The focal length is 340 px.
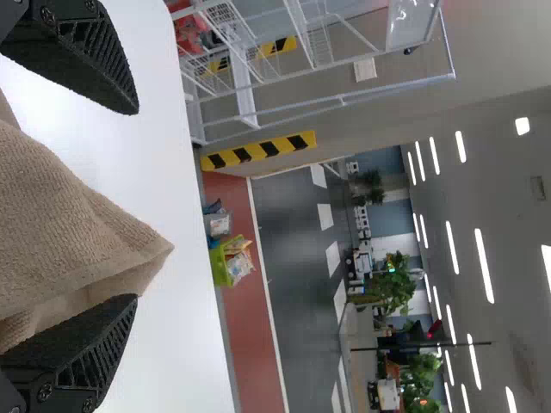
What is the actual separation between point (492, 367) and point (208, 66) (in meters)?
7.278

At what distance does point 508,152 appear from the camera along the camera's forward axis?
13.091ft

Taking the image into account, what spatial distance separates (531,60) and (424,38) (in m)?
0.709

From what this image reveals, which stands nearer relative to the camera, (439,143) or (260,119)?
(260,119)

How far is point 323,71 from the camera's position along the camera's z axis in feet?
6.834

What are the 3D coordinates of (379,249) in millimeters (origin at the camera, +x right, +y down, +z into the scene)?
(3427, 1540, 11100)

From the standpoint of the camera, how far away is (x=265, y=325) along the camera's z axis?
2.928 meters

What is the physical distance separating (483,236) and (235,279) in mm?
5121

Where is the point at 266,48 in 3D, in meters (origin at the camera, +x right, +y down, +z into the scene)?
(-0.054, -0.999, 2.172)

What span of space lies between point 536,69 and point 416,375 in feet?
39.462

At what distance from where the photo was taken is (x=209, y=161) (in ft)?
7.546

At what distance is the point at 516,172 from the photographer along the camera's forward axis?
3874 millimetres

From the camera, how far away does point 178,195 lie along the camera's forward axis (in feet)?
1.638

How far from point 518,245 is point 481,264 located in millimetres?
1680

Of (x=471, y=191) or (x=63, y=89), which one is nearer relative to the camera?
(x=63, y=89)

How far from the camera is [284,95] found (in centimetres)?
215.8

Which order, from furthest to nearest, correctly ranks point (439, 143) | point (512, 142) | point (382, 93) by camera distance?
1. point (439, 143)
2. point (512, 142)
3. point (382, 93)

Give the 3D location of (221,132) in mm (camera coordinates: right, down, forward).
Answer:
(-354, -469, 2255)

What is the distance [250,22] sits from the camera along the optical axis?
1923 millimetres

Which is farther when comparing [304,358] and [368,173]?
[368,173]

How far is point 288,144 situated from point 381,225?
9646mm

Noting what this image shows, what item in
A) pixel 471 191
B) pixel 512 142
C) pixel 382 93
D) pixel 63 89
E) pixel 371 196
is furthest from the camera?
pixel 371 196

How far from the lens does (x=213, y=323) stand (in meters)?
0.528
